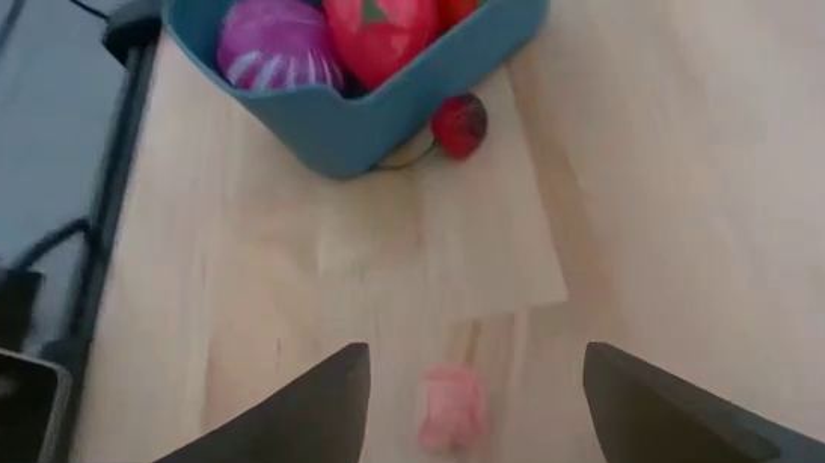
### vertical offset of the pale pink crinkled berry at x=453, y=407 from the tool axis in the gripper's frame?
0.032 metres down

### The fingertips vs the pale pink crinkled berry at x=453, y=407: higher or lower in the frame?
higher

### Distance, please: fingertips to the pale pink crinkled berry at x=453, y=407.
around 0.042 metres

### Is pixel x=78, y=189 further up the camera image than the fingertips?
yes

